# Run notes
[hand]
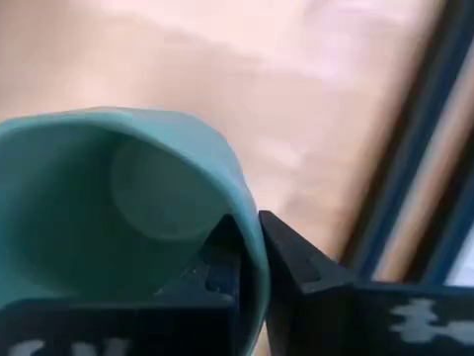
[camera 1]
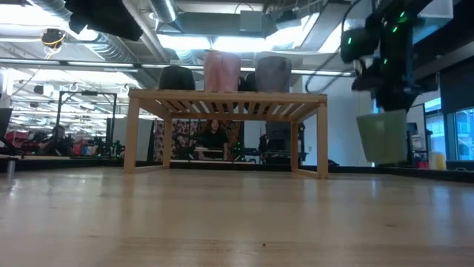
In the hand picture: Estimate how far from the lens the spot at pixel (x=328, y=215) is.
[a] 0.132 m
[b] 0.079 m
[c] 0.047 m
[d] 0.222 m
d
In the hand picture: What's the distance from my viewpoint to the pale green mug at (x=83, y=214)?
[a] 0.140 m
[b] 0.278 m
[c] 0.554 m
a
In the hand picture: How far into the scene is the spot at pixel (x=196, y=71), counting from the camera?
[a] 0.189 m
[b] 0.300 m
a
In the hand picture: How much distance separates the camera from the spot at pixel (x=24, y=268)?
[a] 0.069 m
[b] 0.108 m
b
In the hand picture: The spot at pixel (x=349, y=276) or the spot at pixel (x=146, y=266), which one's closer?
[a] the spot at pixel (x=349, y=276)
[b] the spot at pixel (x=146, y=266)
a
